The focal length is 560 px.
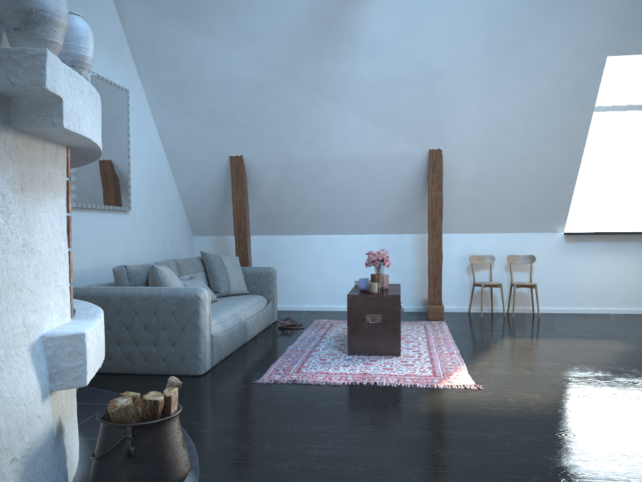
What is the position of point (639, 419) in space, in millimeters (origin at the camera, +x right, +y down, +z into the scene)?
(1675, 939, 2926)

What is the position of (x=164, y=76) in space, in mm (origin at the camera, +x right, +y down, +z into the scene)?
(-1611, -1695, 5725)

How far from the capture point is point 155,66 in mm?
5667

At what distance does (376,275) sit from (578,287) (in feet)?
10.2

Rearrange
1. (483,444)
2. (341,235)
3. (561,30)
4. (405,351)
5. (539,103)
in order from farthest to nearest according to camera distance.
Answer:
1. (341,235)
2. (539,103)
3. (561,30)
4. (405,351)
5. (483,444)

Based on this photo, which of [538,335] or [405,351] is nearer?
[405,351]

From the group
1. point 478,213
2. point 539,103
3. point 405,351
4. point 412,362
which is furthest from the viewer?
point 478,213

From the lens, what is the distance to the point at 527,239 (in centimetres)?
661

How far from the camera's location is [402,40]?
17.2ft

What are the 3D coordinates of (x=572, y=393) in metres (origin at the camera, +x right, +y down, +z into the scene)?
(1.53, 0.93, 3.39)

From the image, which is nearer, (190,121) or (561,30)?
(561,30)

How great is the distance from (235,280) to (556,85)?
3.71 metres

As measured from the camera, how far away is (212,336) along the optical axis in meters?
4.14

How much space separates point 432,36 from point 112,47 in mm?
3000

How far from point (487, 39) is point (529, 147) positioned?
130 cm

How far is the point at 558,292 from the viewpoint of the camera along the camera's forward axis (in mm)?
6576

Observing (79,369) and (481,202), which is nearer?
(79,369)

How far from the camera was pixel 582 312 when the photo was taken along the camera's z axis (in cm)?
653

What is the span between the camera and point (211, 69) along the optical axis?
18.4 ft

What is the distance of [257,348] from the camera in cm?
482

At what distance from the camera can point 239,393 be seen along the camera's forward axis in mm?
3484

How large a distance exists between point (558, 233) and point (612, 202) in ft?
55.2

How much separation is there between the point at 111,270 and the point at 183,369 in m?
1.74
